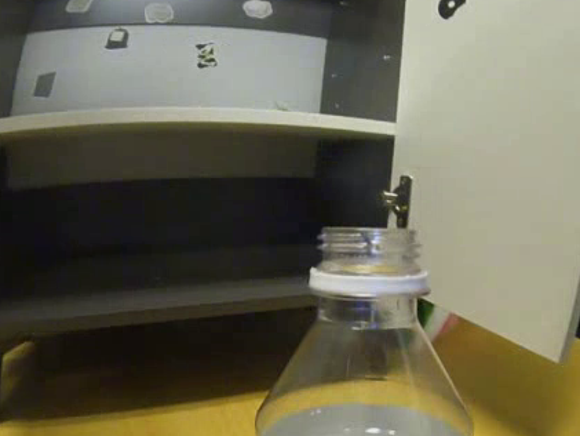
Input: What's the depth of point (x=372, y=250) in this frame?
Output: Roughly 0.108 m
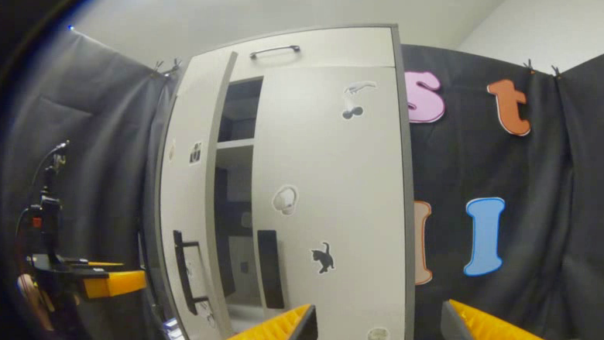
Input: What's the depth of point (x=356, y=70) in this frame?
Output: Roughly 0.437 m
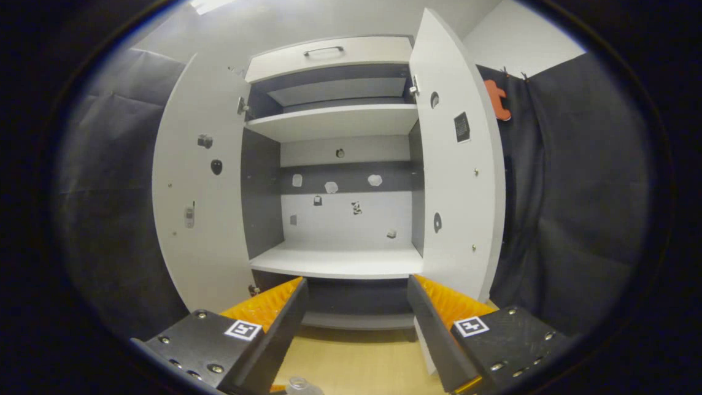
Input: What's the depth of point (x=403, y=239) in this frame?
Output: Roughly 0.734 m
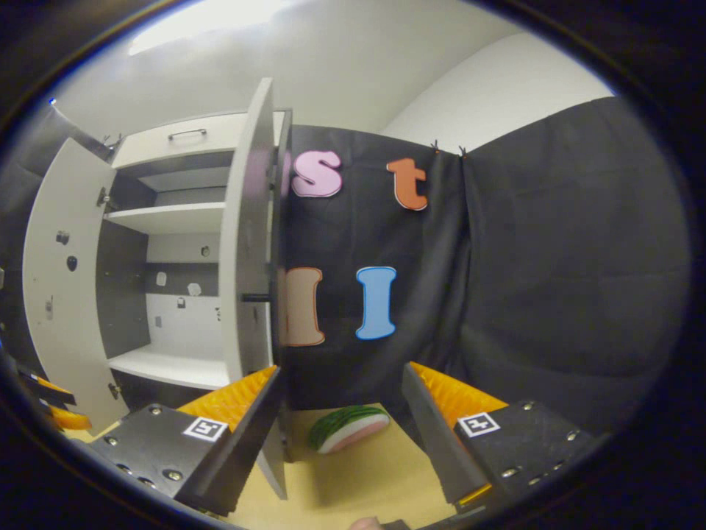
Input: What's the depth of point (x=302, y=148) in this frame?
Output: Roughly 0.850 m
